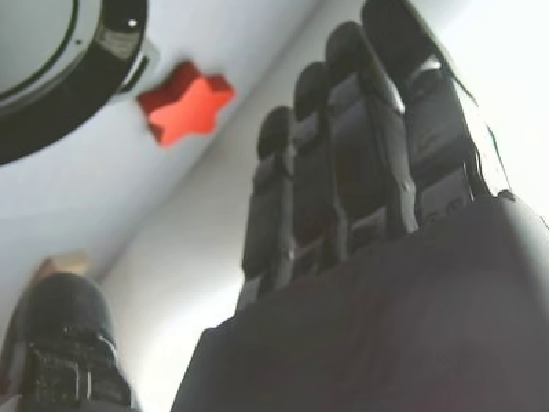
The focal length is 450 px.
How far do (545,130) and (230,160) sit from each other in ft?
0.696

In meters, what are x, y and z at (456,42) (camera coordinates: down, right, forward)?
(-0.096, 0.106, 0.257)

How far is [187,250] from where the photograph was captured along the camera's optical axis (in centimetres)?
38.7

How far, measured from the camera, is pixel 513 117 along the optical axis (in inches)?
10.16

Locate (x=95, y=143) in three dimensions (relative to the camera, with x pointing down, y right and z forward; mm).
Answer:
(-38, -108, 273)

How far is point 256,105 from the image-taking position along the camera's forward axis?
322mm

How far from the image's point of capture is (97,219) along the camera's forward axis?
348mm

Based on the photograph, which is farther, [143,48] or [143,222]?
[143,222]

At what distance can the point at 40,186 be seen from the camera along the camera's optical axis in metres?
0.280

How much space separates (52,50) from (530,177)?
0.267 m

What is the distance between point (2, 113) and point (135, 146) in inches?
3.62

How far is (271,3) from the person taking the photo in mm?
257

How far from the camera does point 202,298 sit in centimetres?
39.3

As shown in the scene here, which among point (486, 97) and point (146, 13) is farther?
point (486, 97)

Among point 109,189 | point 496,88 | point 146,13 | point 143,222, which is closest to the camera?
point 146,13

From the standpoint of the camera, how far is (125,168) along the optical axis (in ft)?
1.021

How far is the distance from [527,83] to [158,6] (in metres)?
0.205

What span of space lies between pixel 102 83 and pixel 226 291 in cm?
21.3

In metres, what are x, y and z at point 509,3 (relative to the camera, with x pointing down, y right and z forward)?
(-0.112, 0.130, 0.240)

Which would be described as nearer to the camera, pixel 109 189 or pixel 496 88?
pixel 496 88

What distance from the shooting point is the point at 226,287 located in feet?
1.244

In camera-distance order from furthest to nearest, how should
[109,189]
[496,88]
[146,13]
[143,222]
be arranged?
[143,222] > [109,189] > [496,88] > [146,13]

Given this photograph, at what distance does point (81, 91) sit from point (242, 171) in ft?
0.476
